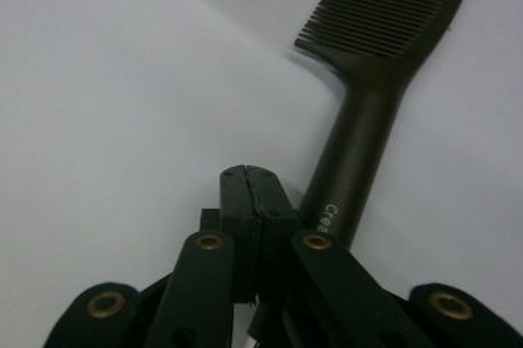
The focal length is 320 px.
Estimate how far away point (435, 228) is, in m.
0.110
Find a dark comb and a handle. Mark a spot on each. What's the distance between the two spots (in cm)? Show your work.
Dark comb: pixel (374, 38), depth ≈ 12.1 cm
Handle: pixel (345, 174), depth ≈ 10.1 cm
Difference across the image ≈ 5.6 cm
Depth difference = 12.1 - 10.1 = 2.0 cm
Straight-line distance = sqrt(difference across the image^2 + depth difference^2) = sqrt(5.6^2 + 2.0^2) = 5.9 cm
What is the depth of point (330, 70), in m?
0.128
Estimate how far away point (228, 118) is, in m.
0.125
